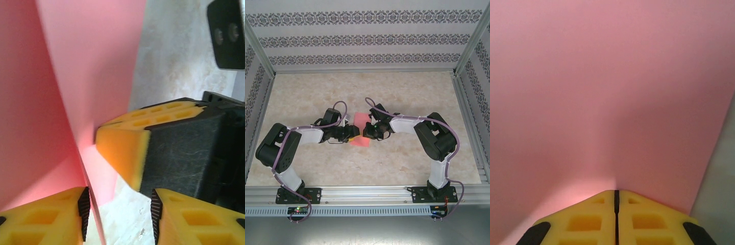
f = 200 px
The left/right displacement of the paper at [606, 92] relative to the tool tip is 0.004 m to the left.
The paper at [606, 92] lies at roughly 0.077 m from the camera.
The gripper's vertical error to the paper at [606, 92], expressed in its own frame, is 0.050 m up.
